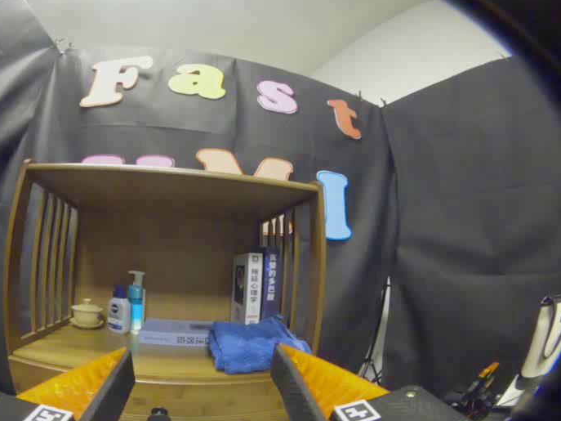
[INFO] nearer the camera, the spot at pixel (252, 342) or the spot at pixel (253, 85): The spot at pixel (252, 342)
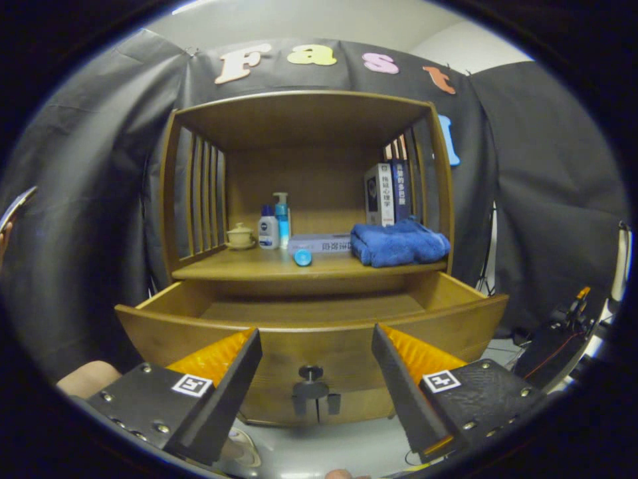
[INFO] nearer the camera, the spot at pixel (335, 180) or the spot at pixel (280, 313): The spot at pixel (280, 313)
